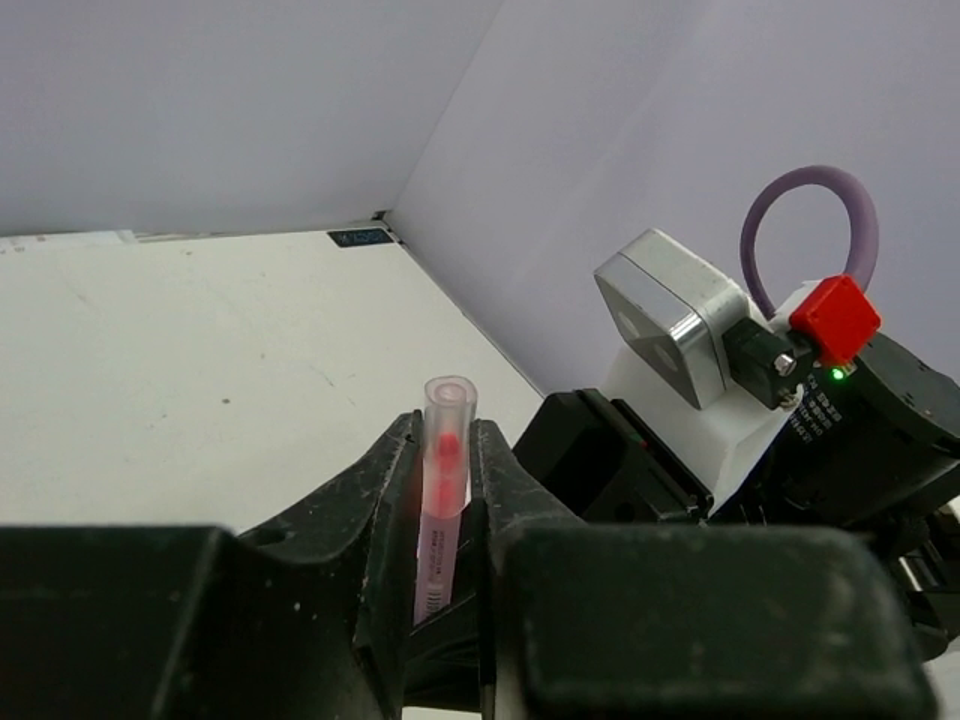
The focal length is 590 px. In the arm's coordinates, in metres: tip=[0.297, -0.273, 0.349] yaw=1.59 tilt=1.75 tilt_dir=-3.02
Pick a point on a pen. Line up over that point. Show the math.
Pen: pixel (440, 495)
Spot straight below the gripper: (447, 431)
Gap right in the image ≈ 0.006 m
Gap up in the image ≈ -0.009 m
Image right, in the arm's axes = (cos(yaw), sin(yaw)) = (cos(1.59), sin(1.59)) = (-0.019, 1.000)
Image up, in the arm's axes = (-sin(yaw), cos(yaw)) = (-1.000, -0.019)
Move = gap right * image right + gap up * image up = 0.006 * (-0.019, 1.000) + (-0.009) * (-1.000, -0.019) = (0.009, 0.006) m
Target = tip + move = (0.297, -0.273) + (0.009, 0.006) = (0.306, -0.267) m
Distance to move = sqrt(0.009^2 + 0.006^2) = 0.011 m
Lined up before moving (within 0.02 m)? 0.011 < 0.02, so yes
